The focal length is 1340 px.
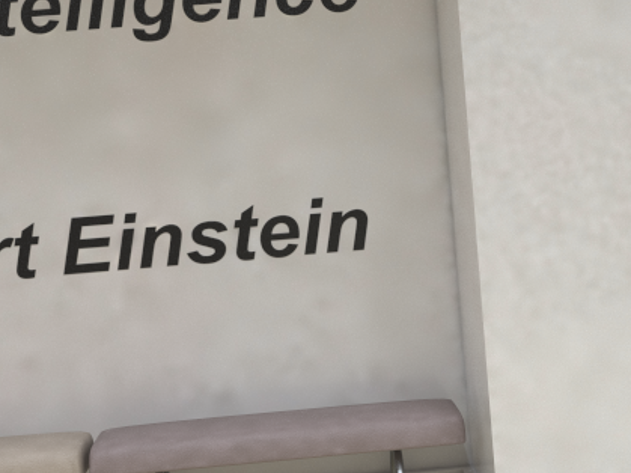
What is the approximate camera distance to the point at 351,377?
7.10 meters

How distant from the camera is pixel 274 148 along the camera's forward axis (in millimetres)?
7008

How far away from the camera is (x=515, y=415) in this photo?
6.27 metres

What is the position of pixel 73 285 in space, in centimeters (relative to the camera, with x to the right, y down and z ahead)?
(-126, 25, 703)

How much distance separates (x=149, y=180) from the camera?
7.01 meters

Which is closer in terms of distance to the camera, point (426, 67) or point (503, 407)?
point (503, 407)

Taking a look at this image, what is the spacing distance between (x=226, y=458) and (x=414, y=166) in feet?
5.87

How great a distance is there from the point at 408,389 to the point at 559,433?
1.06m

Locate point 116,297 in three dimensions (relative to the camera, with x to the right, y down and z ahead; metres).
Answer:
(-1.03, 0.31, 7.04)

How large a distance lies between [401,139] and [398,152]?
0.07 metres

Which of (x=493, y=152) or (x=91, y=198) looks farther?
(x=91, y=198)

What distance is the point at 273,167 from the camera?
7.01 meters

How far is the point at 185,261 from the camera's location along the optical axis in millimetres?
7037

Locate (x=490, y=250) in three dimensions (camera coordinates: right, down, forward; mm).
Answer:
(814, 66, 6217)

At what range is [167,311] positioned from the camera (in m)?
7.05

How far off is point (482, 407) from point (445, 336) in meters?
0.66

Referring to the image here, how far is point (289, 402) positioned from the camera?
7.10 m

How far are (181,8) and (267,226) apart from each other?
1.23 m

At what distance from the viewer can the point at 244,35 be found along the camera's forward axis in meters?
6.97

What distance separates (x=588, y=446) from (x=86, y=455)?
242cm
